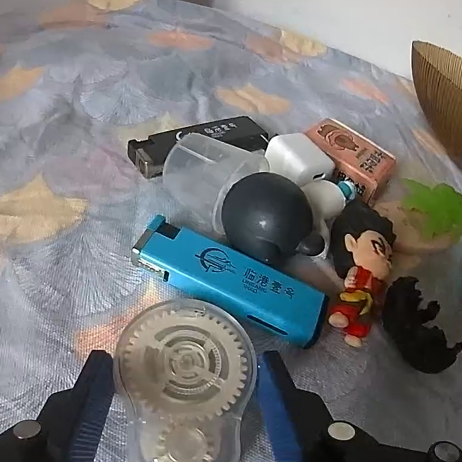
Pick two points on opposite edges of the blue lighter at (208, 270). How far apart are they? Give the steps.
Actual size ≈ 7.9 cm
Endpoints: (139, 238), (322, 325)
Size in the image = √((322 − 139)² + (325 − 238)²) = 203 px
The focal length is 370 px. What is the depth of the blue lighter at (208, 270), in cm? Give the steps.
Distance from the camera = focal length × actual size ÷ size in the image = 370 × 7.9 ÷ 203 = 14.4 cm
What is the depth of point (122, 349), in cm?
11.8
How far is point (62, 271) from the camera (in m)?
0.147
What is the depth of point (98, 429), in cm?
9.5
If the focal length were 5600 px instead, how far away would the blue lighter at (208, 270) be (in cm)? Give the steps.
Distance from the camera = focal length × actual size ÷ size in the image = 5600 × 7.9 ÷ 203 = 217.9 cm
